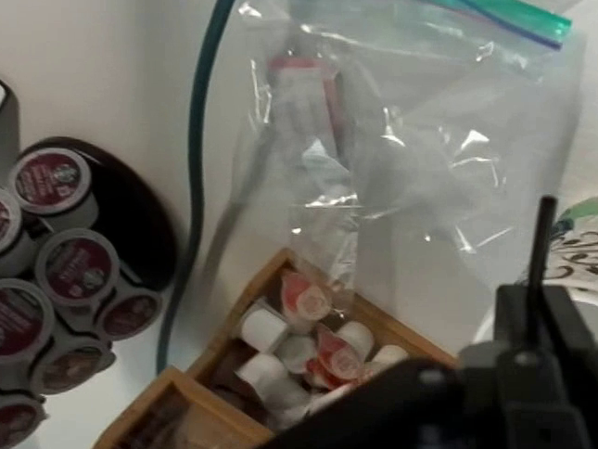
Query: How far from the camera would you say the point at [572, 181] is? [cm] Roughly is fine. Answer in JSON.
Result: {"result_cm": 36}
Query: distance camera the point at [39, 68]
[cm] Roughly is fine. Answer in JSON.
Result: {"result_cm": 52}
Query: camera to the point at [395, 289] distance pls
[cm] Roughly is fine. Answer in JSON.
Result: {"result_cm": 46}
Query: So how far away from us is the point at [427, 205] in this picture? [cm] Roughly is fine. Answer in JSON.
Result: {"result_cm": 41}
Query: How far away from the viewer does the point at [422, 245] sit? [cm] Roughly is fine. Answer in JSON.
Result: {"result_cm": 43}
Query: Give the depth of the point at [422, 183] relative to the camera. [cm] Roughly is fine. Answer in JSON.
Result: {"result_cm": 40}
Query: What's the distance from my viewpoint to the point at [49, 298]? [cm] Roughly is fine. Answer in JSON.
Result: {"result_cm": 43}
